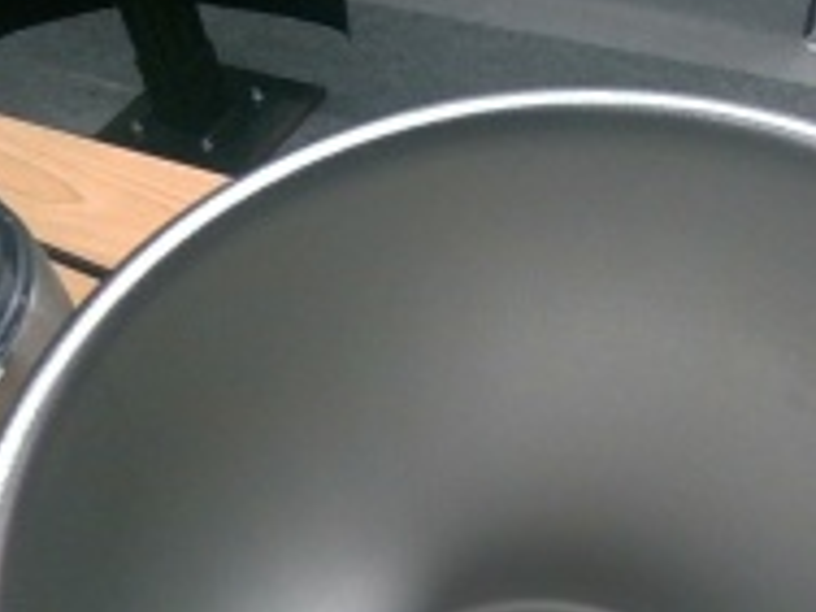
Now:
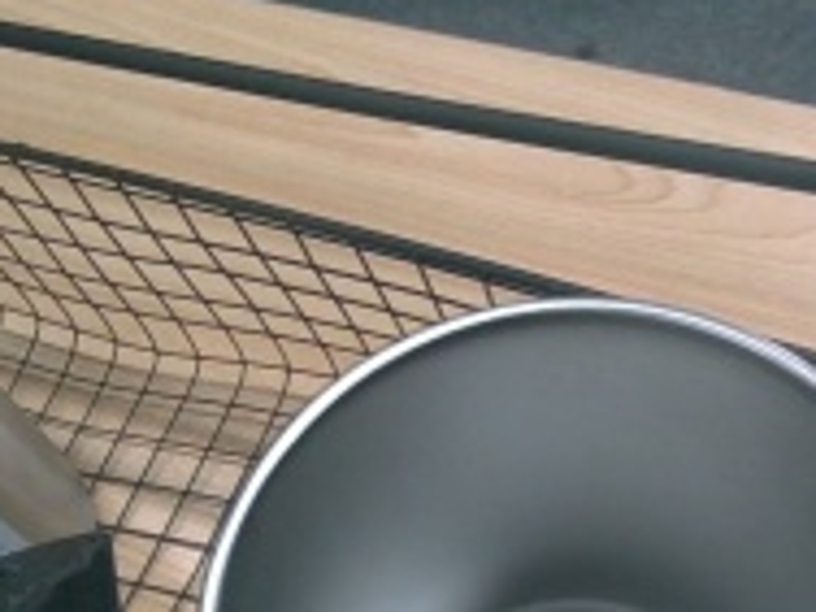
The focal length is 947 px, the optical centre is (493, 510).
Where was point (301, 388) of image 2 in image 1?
hidden
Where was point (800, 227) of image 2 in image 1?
hidden
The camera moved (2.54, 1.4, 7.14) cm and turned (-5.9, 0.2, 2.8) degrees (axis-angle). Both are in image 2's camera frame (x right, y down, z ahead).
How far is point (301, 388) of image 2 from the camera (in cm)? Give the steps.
Same point in image 1: hidden, so can't triangulate
Depth ≈ 25.2 cm
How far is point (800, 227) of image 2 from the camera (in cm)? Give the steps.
Same point in image 1: hidden, so can't triangulate
Depth ≈ 26.0 cm
